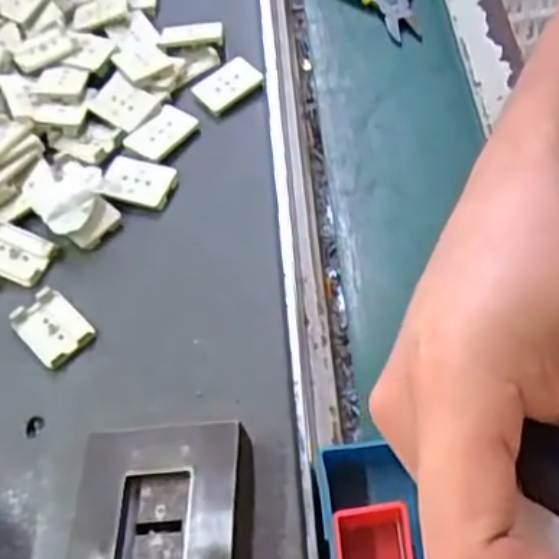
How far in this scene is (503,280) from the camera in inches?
7.50

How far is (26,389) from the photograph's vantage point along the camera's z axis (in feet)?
1.356

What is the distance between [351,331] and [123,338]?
0.117 m

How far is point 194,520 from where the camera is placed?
0.340 m

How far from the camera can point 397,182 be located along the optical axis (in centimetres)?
47.8

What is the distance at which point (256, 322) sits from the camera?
1.361 feet

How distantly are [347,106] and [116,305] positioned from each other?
0.649ft

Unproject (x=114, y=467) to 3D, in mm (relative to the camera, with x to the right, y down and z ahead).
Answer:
(-66, 77, 357)

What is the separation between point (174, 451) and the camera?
0.356 meters

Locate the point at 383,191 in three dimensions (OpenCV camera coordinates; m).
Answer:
(0.061, -0.052, 0.477)

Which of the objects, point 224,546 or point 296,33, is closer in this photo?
point 224,546

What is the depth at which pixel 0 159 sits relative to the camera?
47.0 cm

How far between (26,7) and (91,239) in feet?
0.604

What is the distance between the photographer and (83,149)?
0.487 metres

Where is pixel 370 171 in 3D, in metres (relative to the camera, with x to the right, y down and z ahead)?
(0.055, -0.066, 0.489)

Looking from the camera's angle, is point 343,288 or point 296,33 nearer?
point 343,288

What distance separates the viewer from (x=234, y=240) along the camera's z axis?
0.443 metres

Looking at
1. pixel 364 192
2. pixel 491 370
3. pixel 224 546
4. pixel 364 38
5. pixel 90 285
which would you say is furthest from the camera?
pixel 364 38

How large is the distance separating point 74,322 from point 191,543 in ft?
0.453

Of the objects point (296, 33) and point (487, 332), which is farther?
point (296, 33)

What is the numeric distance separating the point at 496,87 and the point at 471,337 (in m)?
0.362

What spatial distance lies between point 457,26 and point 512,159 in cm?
33.9

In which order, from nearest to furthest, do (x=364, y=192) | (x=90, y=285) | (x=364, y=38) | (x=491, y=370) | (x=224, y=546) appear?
(x=491, y=370)
(x=224, y=546)
(x=90, y=285)
(x=364, y=192)
(x=364, y=38)
